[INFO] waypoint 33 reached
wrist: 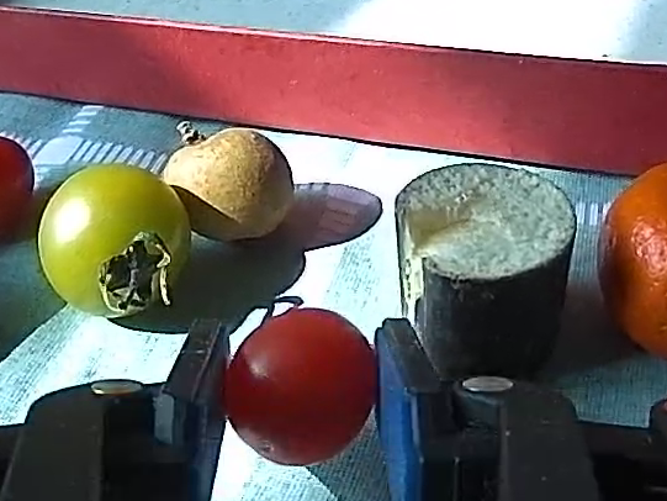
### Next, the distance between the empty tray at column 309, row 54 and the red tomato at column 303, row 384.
roughly 4.9 in

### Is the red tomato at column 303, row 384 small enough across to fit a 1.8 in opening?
yes

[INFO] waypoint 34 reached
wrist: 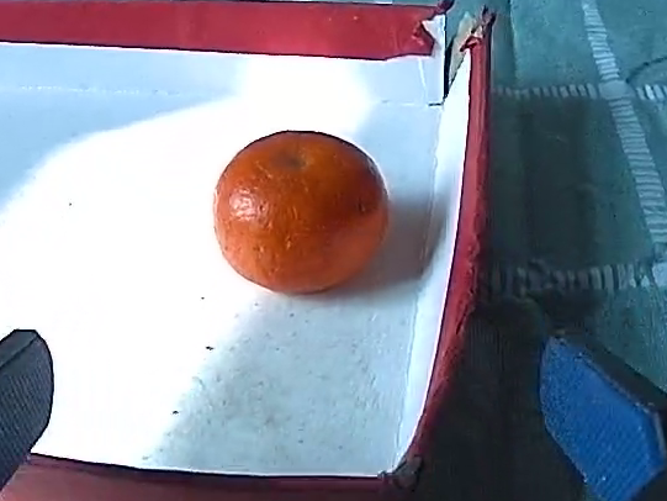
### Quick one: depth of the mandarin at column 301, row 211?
roughly 8.7 in

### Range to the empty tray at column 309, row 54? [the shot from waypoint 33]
roughly 9.3 in

